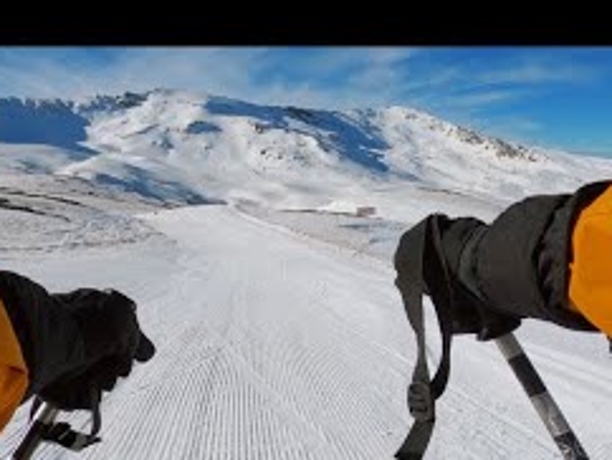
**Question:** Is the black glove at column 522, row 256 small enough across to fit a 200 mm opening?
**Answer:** Yes.

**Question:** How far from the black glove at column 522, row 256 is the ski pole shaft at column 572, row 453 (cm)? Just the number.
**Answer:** 56.9

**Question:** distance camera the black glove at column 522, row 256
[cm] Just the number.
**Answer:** 76.0

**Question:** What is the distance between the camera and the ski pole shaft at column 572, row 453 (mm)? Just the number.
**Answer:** 1187

